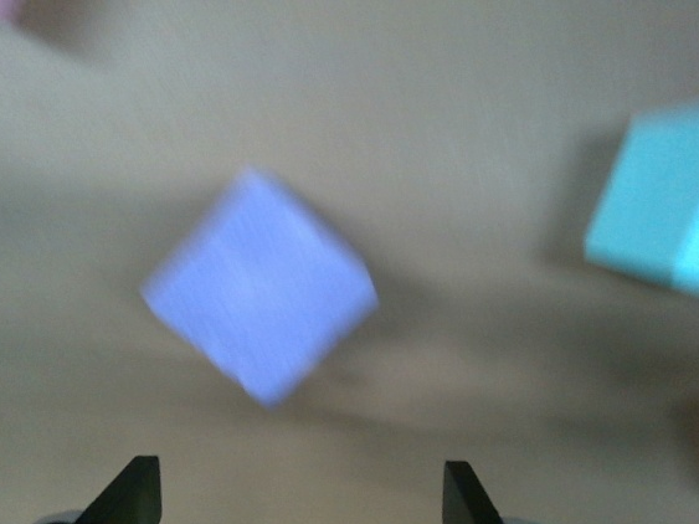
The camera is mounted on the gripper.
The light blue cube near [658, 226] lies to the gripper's right.
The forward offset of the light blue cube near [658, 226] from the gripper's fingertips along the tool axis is 1.5 cm.
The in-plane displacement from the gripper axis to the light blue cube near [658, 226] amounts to 12.7 cm right and 8.9 cm up.
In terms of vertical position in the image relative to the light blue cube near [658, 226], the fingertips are further down.
